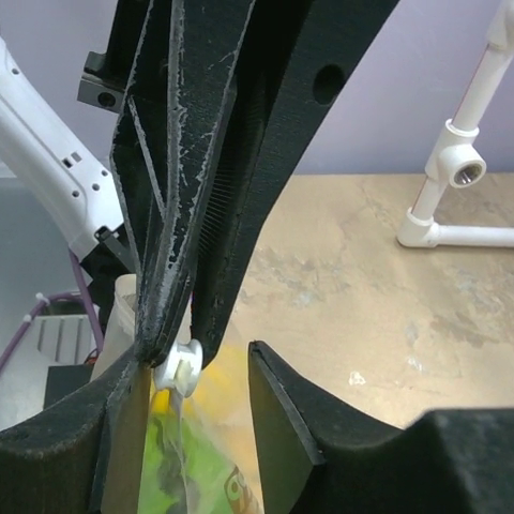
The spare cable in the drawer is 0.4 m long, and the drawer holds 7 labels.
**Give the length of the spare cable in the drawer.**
0.4 m

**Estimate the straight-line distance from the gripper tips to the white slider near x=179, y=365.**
Estimated at 2.9 cm.

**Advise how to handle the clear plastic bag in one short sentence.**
Hold the bag gently and avoid pulling hard, so the thin plastic doesn't tear.

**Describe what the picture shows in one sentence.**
A worn black gripper pinches a small white piece above a clear bag with green and yellow in it, with dark fingers at the bottom edge, a white robot arm on the left and white pipes on a tan surface.

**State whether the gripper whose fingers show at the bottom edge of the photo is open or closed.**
Open

